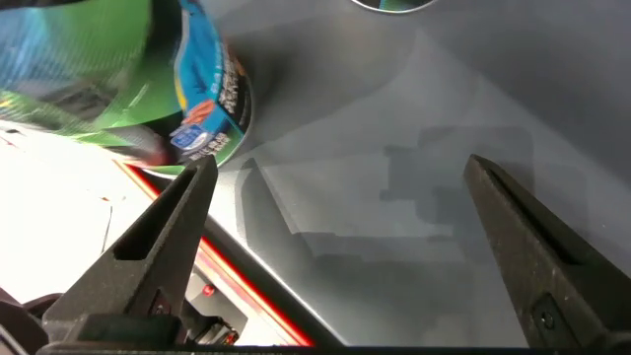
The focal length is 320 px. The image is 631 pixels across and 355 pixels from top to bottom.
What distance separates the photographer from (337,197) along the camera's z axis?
0.471 feet

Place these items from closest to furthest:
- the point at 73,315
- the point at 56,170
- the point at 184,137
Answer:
the point at 73,315, the point at 184,137, the point at 56,170

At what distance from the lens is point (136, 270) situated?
73 mm

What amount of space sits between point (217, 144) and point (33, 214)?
47.80 inches

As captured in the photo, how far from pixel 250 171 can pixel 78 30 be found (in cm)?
8.6

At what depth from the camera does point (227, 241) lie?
5.59 inches

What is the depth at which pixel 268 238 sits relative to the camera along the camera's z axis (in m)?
0.14

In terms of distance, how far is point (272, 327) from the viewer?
0.451 feet

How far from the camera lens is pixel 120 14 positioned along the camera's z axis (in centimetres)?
7.4

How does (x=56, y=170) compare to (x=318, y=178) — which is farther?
(x=56, y=170)

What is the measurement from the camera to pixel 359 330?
0.13 meters

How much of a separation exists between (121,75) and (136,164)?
54mm

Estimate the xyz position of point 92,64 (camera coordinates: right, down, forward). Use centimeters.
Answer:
(-5.2, -2.6, 7.4)

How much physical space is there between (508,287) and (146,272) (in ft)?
0.33

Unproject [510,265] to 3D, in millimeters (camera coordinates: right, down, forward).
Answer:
(58, 26, 96)

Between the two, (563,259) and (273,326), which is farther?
(273,326)

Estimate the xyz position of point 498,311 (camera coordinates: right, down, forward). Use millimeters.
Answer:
(75, 55, 133)

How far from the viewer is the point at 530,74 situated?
152mm

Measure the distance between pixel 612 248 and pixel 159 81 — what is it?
0.606ft

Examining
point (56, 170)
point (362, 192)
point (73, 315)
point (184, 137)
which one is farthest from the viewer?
point (56, 170)

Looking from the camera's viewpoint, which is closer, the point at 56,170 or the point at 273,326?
the point at 273,326

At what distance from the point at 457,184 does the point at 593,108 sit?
0.07 m

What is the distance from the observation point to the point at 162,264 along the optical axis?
0.262 feet
